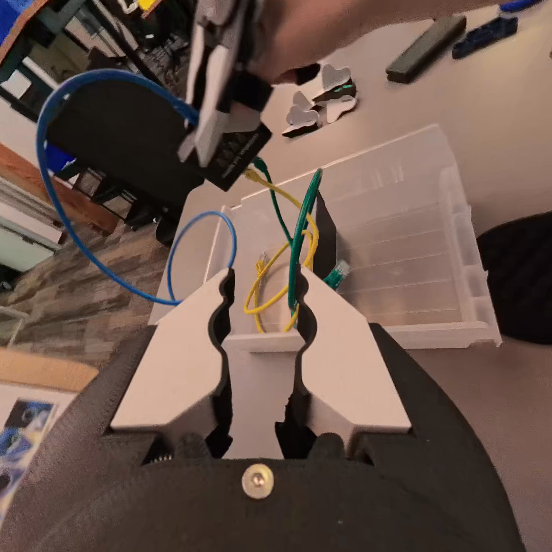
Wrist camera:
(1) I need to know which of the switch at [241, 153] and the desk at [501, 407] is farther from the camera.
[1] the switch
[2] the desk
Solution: [1]
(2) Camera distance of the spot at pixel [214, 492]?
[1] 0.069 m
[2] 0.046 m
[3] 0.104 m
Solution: [2]
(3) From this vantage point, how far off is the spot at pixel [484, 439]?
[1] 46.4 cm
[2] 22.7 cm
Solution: [2]
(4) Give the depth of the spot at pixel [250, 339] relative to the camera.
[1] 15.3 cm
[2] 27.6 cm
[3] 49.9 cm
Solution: [2]
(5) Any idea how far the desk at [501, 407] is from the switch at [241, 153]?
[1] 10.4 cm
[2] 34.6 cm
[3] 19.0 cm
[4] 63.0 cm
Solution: [2]
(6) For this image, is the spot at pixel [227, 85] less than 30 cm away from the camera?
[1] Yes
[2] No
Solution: [1]
